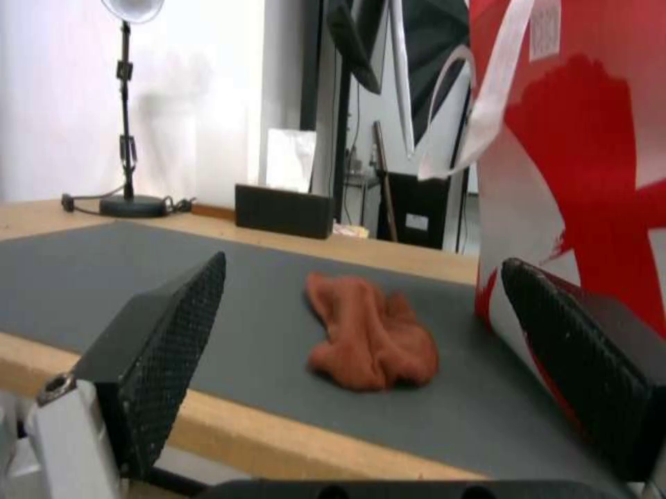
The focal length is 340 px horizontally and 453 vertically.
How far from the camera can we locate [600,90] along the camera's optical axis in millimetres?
233

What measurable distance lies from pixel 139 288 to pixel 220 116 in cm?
56.1

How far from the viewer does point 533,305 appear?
0.106m

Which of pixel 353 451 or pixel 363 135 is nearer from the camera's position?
pixel 353 451

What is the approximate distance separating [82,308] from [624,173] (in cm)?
49.3

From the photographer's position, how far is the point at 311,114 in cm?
100.6

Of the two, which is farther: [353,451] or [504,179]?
[504,179]

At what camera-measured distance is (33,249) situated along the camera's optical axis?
1.700 ft

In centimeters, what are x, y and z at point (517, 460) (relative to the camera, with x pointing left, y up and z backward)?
(-12.7, -10.9, -23.3)

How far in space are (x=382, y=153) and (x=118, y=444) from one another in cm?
273.4

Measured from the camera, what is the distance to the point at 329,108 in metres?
1.254

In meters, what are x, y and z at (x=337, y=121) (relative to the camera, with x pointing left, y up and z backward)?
(-0.017, 0.383, -1.336)

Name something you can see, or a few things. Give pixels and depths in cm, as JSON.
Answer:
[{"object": "rust-red towel", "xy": [370, 338], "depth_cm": 30.9}]

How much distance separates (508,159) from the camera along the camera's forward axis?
31.8cm

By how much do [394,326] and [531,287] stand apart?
227 millimetres

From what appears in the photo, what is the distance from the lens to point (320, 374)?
11.88 inches

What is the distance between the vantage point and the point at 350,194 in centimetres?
195.6

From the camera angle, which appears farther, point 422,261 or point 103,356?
point 422,261
